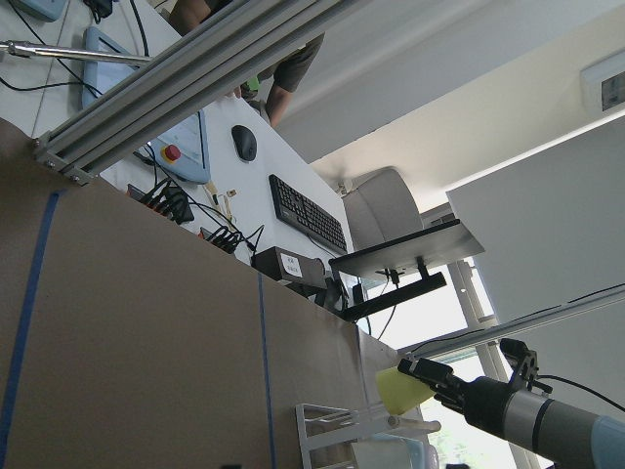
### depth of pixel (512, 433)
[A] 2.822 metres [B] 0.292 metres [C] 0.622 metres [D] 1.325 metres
C

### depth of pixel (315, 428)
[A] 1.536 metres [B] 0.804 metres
B

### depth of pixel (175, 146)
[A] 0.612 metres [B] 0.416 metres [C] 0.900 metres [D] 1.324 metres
C

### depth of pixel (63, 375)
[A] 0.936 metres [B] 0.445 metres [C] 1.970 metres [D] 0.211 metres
B

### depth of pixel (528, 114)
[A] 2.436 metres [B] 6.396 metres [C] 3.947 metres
A

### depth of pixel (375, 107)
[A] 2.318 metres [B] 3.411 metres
A

